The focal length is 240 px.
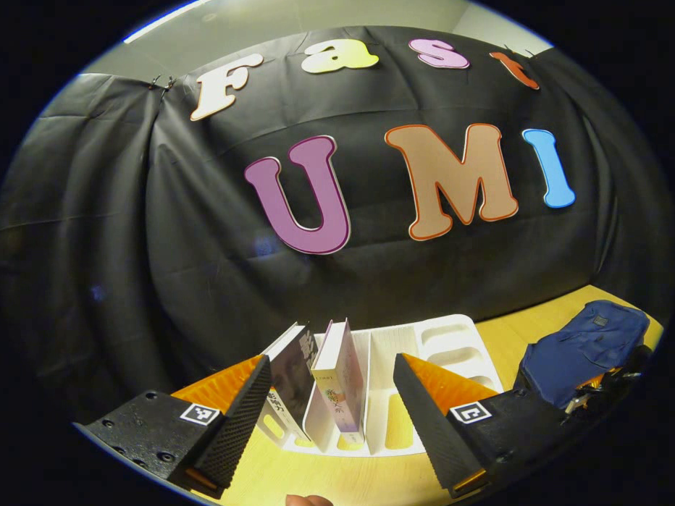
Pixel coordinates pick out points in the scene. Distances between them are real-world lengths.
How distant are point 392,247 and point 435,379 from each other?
468 mm

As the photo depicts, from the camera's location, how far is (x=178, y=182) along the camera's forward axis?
1.784ft

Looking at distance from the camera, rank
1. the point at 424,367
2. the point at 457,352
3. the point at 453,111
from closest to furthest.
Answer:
the point at 424,367
the point at 457,352
the point at 453,111

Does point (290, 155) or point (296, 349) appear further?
point (290, 155)

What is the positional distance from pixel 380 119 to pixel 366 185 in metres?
0.206

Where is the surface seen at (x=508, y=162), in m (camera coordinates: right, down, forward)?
(0.456, -0.277, 0.450)

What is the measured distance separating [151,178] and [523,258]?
1149 millimetres

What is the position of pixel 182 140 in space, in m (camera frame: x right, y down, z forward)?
(-0.499, -0.422, 0.541)

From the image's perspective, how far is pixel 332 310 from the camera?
1.975 ft

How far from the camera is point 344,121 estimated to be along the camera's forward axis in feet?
1.617

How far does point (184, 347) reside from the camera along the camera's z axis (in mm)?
538

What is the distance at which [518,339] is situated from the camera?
42.7cm

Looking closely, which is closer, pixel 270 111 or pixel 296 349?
pixel 296 349

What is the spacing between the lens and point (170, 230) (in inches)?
21.27

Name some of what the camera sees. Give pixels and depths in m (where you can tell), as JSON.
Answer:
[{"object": "blue schoolbag", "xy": [583, 349]}, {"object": "dark-covered book", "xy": [292, 374], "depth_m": 0.283}, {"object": "white slotted bookshelf", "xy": [441, 342], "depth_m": 0.315}, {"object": "pale book", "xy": [340, 378], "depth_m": 0.217}]

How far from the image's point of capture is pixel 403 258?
1.814ft

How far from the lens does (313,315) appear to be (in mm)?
610

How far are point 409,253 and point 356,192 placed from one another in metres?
0.208
